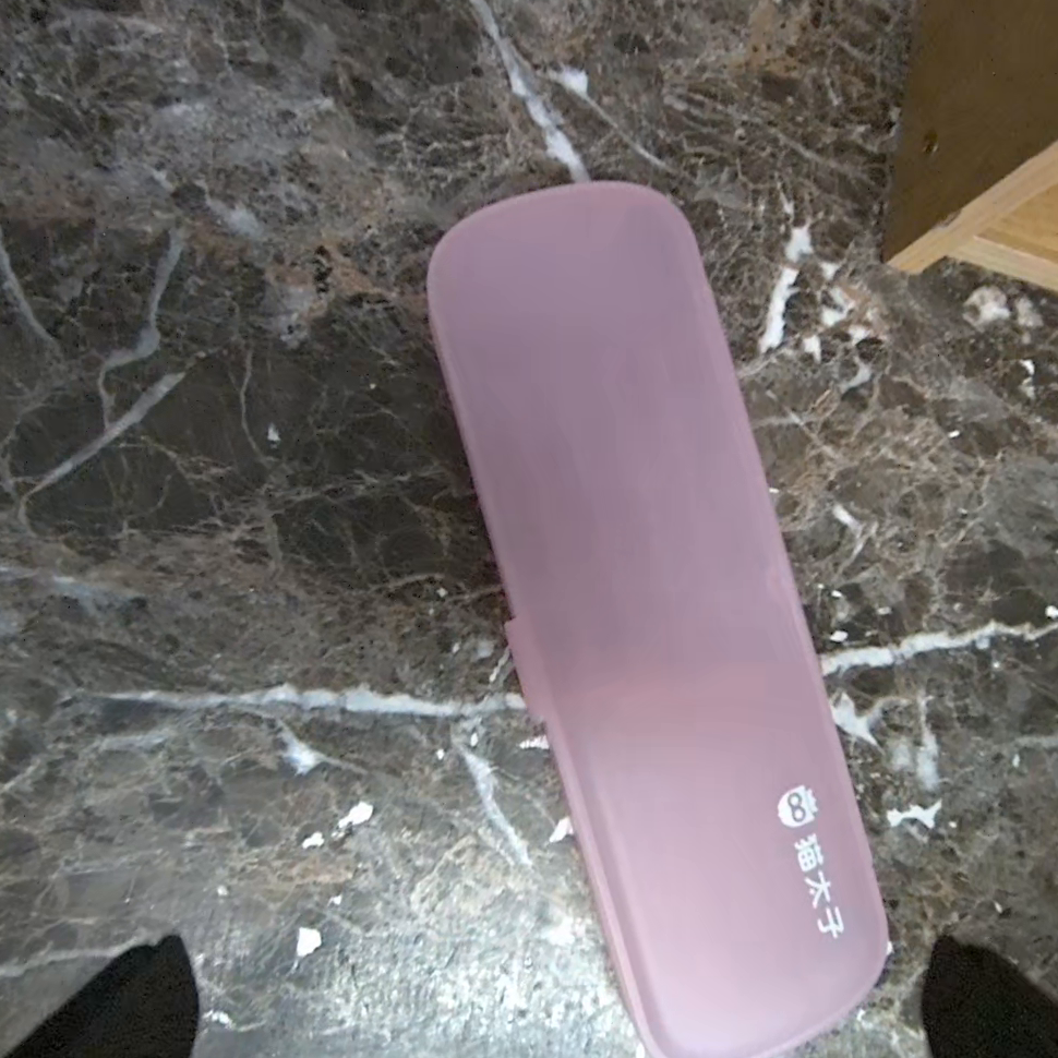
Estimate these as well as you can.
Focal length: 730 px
estimated width of the outer pink case near (660, 635) = 75 mm
